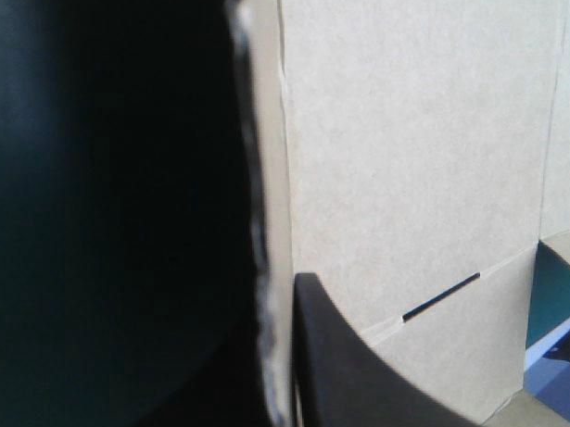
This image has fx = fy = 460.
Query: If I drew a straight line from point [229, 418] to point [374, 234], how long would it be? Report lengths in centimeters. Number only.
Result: 13.5
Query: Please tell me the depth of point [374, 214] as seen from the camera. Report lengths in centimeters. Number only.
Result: 18.5
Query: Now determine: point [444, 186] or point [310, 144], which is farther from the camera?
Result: point [444, 186]
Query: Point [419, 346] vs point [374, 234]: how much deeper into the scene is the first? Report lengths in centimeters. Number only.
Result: 4.0
